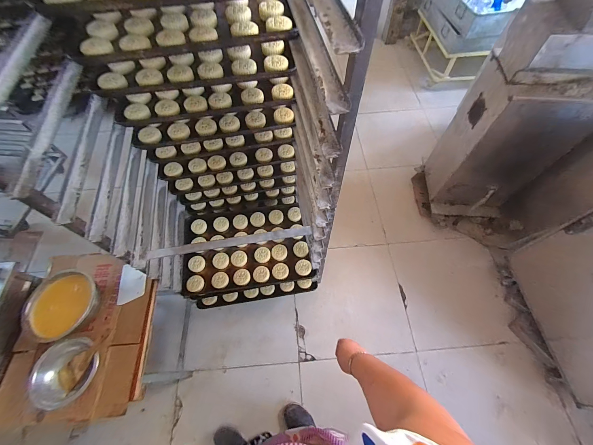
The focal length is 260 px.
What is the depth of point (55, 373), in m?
0.750
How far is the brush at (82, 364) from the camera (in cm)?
79.6
